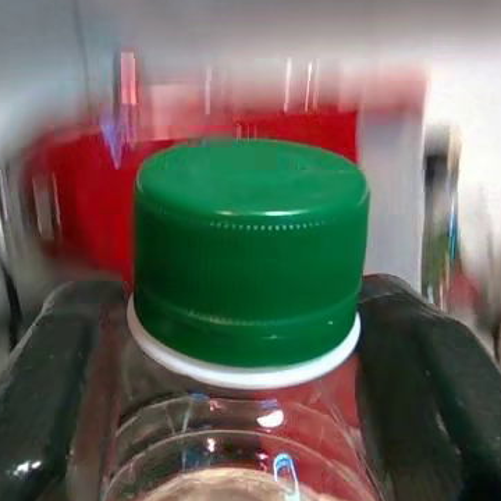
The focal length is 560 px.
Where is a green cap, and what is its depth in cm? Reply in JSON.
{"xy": [247, 251], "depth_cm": 6.2}
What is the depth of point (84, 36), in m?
0.48
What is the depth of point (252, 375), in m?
0.07
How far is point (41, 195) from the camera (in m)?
0.33
